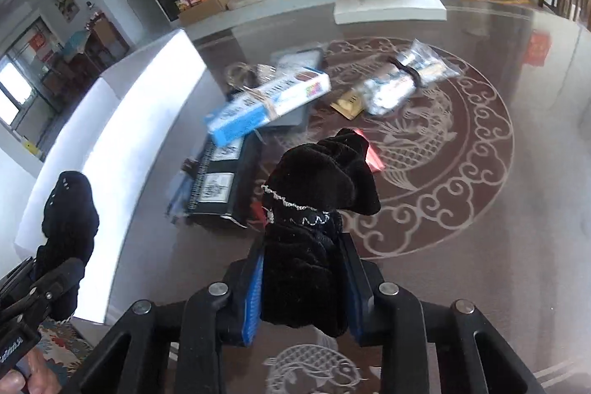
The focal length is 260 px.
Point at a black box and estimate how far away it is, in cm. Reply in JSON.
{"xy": [222, 180], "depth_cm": 23.7}
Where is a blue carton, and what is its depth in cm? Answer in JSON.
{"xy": [267, 101], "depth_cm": 25.3}
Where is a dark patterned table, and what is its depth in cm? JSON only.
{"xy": [505, 222], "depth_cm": 17.0}
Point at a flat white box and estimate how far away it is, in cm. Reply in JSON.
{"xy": [388, 2], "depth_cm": 37.3}
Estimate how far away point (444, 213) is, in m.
0.195
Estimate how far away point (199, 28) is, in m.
2.304
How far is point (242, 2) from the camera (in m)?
2.194
